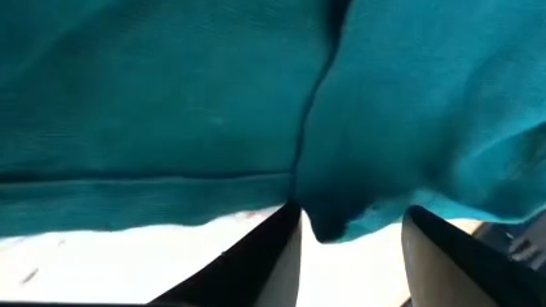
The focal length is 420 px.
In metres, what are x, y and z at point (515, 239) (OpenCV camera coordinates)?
(0.184, 0.066, 0.306)

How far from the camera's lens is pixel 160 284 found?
100mm

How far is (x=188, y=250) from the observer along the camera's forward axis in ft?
0.331

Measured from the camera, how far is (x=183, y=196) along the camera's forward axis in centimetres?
10.3

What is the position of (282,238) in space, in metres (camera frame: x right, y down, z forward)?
(0.002, 0.016, 0.082)

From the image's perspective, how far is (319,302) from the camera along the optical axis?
0.179 m

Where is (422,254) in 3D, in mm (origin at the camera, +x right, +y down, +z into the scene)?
(31, 21, 87)

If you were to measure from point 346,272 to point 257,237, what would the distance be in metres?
0.106

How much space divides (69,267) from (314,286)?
0.342 feet

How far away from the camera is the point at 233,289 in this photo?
0.063 metres

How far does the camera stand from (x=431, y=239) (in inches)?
3.21

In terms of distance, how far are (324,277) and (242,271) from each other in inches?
4.09

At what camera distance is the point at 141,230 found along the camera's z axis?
8.6 cm

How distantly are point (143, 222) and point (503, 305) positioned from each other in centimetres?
6.5

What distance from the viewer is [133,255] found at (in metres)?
0.088

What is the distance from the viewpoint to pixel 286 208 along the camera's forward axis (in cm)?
10.0
